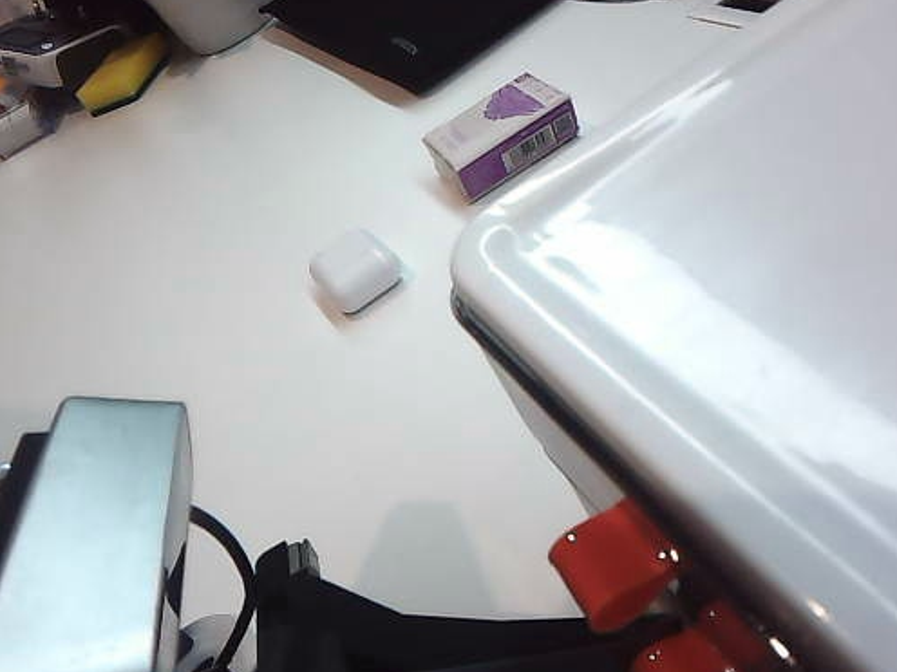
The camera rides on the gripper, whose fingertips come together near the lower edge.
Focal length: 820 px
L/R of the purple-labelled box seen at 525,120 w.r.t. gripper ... right
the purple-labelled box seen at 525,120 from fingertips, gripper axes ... right: 7.7 cm, down: 4.6 cm, forward: 38.4 cm
